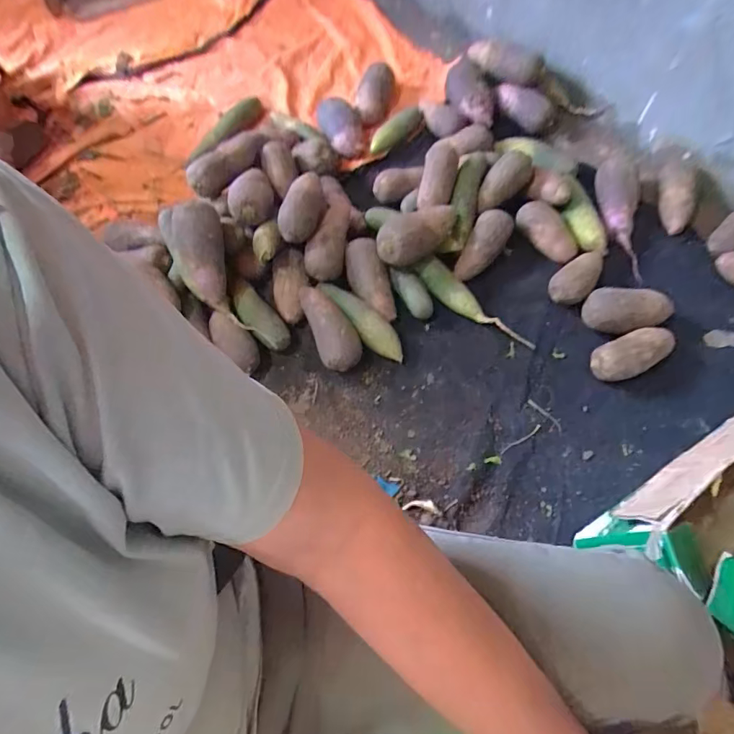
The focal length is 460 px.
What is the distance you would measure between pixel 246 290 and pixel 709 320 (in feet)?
2.77

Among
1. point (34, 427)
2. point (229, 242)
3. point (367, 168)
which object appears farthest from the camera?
point (367, 168)

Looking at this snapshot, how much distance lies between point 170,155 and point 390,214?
506 mm

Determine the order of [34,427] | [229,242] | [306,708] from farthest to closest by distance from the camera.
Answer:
1. [229,242]
2. [306,708]
3. [34,427]

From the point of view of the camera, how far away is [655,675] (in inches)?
11.34

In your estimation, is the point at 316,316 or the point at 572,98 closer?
the point at 316,316

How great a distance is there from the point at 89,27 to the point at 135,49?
0.489 feet

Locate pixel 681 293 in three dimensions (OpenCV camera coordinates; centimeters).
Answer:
(57.4, -13.4, 83.6)

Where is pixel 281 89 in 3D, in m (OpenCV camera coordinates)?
(-0.189, -0.615, 1.012)

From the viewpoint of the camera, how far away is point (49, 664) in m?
0.17

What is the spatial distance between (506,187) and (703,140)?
37.1cm

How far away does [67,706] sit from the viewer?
0.17m

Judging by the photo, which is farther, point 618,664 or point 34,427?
point 618,664

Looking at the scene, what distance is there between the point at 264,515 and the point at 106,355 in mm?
114

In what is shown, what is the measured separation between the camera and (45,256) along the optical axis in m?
0.14

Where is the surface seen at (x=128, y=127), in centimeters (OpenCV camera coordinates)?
(-51.2, -51.5, 98.3)

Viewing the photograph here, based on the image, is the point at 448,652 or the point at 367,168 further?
the point at 367,168

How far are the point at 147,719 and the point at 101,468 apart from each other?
124 mm

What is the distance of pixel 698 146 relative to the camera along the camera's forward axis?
0.87 m

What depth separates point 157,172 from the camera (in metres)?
1.01

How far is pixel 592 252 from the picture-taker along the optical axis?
831 millimetres

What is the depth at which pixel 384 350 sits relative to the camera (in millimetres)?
821

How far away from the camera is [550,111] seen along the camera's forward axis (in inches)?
38.47
